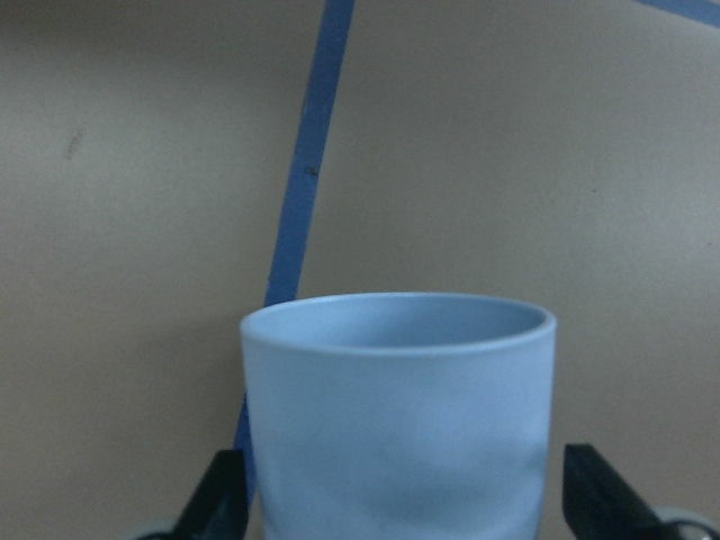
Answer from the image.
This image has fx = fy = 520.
Prompt: Work out where to send the fingers, relative to themselves, to reach the cup at (401, 416). I need it in inches.
Response: Expressed in the hand's own frame, the displacement to the cup at (401, 416) is 0.1 inches to the left, 1.3 inches up and 1.8 inches back.

